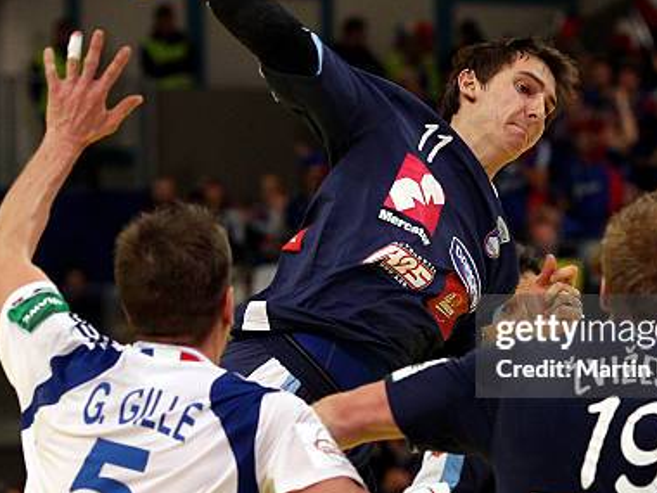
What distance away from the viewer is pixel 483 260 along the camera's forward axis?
265 inches

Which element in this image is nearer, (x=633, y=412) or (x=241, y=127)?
(x=633, y=412)

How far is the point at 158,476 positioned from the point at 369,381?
4.94 ft

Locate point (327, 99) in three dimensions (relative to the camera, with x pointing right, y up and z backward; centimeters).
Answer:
(0, 48, -638)

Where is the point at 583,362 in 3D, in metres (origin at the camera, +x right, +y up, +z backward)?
(0.64, -0.29, -4.95)

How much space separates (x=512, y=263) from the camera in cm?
692

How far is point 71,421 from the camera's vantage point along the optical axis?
16.5ft

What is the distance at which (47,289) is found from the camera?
16.9 ft

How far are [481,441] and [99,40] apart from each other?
1.44 metres

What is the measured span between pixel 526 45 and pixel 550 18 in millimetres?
21738

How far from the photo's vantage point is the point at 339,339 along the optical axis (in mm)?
6305

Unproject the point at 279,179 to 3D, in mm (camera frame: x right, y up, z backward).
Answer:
(-595, 815, -23877)

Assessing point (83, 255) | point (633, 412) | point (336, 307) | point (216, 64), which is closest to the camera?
point (633, 412)

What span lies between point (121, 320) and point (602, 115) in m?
6.23

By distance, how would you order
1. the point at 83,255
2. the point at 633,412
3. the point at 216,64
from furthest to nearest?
the point at 216,64, the point at 83,255, the point at 633,412

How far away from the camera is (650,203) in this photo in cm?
504

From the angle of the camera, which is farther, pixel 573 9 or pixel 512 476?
pixel 573 9

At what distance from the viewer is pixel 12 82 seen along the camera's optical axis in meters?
20.2

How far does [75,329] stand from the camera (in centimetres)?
512

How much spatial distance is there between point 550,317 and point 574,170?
15413 mm

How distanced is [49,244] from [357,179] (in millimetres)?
14730

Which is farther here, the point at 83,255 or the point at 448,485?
the point at 83,255

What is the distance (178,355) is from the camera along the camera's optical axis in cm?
501
